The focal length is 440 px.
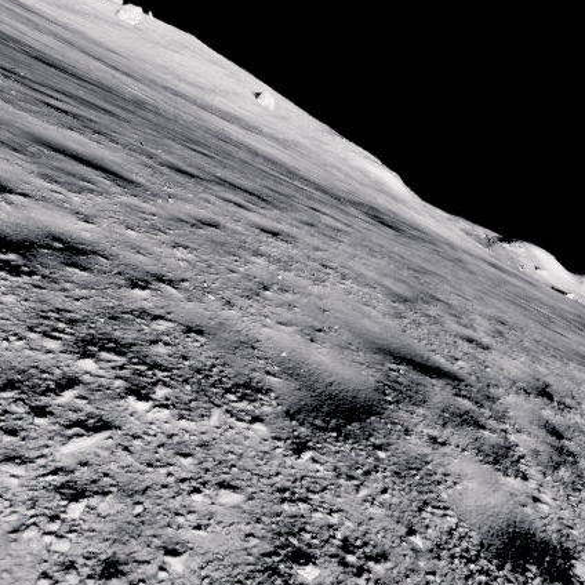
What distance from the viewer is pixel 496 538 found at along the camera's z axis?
88.2 inches

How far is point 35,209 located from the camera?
3.17m

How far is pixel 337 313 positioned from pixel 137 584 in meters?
3.18

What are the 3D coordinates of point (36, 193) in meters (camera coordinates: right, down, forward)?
(-1.94, -0.77, 3.44)

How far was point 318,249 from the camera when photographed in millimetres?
6865

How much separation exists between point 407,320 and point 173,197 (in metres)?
3.24

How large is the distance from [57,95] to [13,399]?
28.0 feet

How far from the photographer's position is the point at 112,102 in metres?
11.8

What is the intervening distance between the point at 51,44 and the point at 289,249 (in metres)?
23.3

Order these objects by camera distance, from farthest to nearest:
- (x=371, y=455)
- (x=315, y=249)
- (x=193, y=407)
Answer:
(x=315, y=249) > (x=371, y=455) > (x=193, y=407)

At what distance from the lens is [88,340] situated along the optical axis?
2141 mm

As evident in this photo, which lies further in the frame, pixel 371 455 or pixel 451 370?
pixel 451 370

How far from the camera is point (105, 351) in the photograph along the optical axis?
6.97 feet

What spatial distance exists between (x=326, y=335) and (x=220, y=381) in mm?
1449

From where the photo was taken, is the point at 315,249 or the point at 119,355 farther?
the point at 315,249

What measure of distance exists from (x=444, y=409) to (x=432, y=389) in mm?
266

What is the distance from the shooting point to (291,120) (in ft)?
240

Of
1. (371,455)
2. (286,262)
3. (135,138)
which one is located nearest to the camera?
(371,455)

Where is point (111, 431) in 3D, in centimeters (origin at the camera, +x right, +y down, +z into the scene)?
(-66, 50, 172)

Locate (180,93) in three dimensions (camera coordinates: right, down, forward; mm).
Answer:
(-10684, -19194, 41264)

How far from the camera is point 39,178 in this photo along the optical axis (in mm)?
3768

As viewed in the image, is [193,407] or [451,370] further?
[451,370]

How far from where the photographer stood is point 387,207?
43609 mm
